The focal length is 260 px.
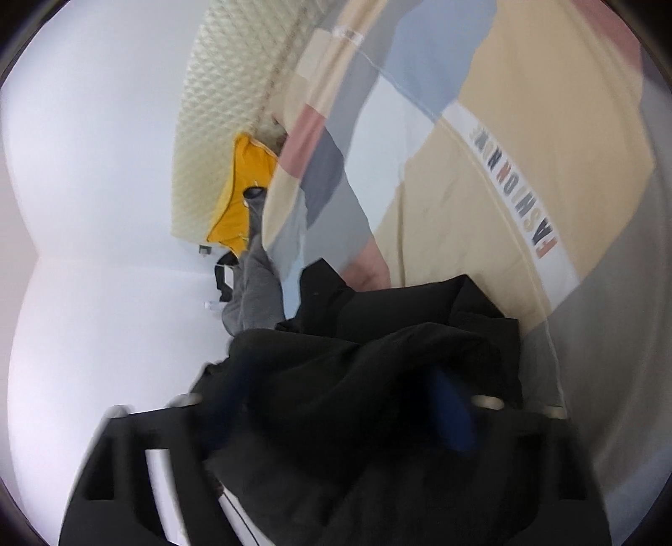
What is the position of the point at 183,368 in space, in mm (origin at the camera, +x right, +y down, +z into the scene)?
(-963, 573, 1369)

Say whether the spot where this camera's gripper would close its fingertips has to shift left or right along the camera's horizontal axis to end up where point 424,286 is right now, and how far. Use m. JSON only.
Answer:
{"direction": "right", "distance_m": 0.081}

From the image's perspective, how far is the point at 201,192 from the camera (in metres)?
1.103

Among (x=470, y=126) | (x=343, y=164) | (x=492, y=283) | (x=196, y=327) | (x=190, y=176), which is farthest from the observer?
(x=196, y=327)

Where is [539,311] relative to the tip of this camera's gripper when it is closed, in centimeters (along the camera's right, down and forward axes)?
(14.4, -1.4, 0.9)

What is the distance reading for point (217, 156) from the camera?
97.0cm

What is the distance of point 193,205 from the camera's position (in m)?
1.152

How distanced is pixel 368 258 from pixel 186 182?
3.655ft

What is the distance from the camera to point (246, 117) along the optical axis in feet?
2.766

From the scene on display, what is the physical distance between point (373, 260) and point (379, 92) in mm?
265

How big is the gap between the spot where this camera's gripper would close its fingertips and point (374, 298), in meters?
0.147

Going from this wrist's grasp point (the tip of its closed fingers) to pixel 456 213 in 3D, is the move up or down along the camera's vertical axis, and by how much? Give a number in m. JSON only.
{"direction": "up", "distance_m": 0.100}

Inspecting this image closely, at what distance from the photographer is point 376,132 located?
1.107ft

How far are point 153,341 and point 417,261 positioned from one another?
1.733 m

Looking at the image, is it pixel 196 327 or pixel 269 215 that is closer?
pixel 269 215

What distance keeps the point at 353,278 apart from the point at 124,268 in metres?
1.967

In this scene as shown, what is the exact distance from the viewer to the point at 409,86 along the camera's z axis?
264 millimetres

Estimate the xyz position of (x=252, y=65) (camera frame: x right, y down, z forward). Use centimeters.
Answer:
(-30.1, -78.6, 66.5)

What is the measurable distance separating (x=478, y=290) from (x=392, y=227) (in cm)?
15.9

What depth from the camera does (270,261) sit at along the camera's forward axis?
774 millimetres

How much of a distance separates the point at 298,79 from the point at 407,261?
678 millimetres

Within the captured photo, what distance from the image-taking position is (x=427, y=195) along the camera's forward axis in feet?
0.854

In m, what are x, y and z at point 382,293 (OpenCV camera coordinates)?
(0.050, 0.015, 0.266)

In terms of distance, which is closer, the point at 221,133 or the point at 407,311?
the point at 407,311

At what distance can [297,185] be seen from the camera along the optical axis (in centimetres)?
63.8

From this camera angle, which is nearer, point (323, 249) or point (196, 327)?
point (323, 249)

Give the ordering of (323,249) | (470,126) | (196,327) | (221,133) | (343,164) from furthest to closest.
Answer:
1. (196,327)
2. (221,133)
3. (323,249)
4. (343,164)
5. (470,126)
